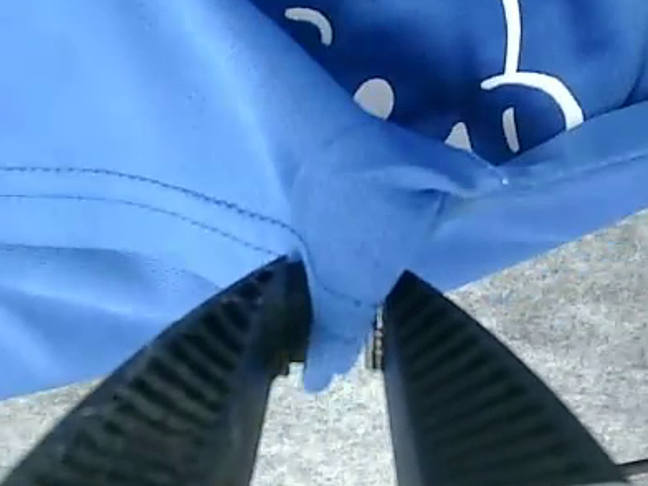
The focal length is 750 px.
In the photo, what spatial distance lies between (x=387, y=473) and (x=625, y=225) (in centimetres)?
11.9

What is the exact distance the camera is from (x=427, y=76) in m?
0.15

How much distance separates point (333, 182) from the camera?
134mm

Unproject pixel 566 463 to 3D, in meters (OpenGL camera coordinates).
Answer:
(0.027, -0.025, -0.086)

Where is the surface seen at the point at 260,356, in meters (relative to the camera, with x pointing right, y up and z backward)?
(-0.009, -0.017, -0.114)

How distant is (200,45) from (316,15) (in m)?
0.03

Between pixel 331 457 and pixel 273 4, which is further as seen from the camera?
pixel 331 457

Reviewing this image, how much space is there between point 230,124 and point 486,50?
0.05m

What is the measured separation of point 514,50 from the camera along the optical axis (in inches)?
5.61

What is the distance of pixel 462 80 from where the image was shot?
0.15 m

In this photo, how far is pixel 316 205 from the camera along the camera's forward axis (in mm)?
135

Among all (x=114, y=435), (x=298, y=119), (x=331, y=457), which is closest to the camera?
(x=114, y=435)

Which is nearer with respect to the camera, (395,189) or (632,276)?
(395,189)

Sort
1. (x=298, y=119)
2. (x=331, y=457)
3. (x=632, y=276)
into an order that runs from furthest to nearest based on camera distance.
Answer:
(x=331, y=457)
(x=632, y=276)
(x=298, y=119)

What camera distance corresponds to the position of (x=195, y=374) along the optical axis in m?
0.10

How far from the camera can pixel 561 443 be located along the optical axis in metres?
0.09

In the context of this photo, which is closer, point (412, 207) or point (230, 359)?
point (230, 359)

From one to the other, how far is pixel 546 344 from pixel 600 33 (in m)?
0.10

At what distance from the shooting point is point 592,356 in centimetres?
21.1

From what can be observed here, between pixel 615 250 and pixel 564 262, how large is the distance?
13mm

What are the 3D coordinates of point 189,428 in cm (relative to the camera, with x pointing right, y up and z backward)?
(-1.6, -2.3, -9.5)

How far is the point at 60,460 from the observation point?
0.09 m

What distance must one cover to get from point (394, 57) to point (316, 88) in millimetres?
23
